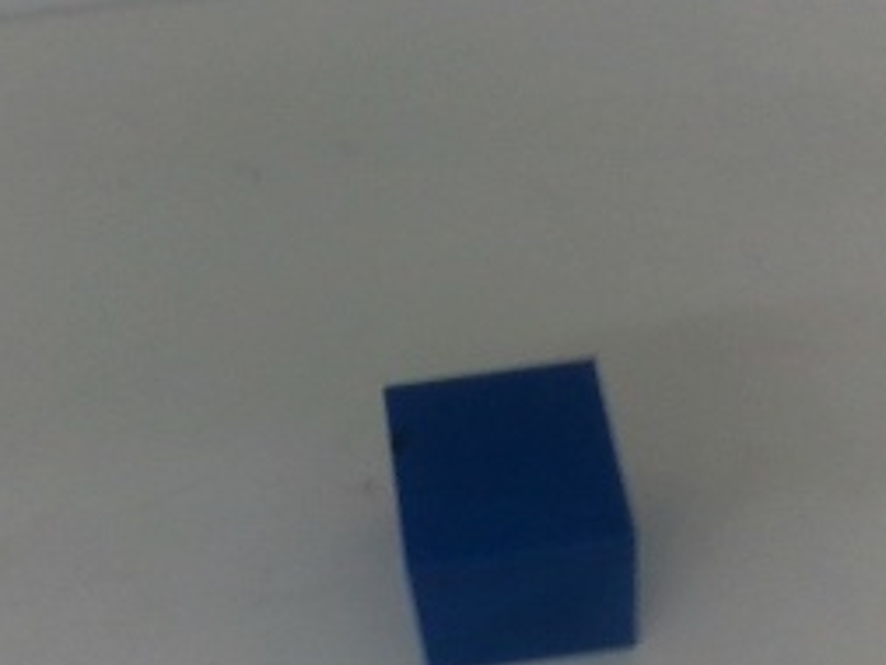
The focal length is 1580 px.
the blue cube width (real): 50 millimetres
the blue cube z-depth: 341 millimetres
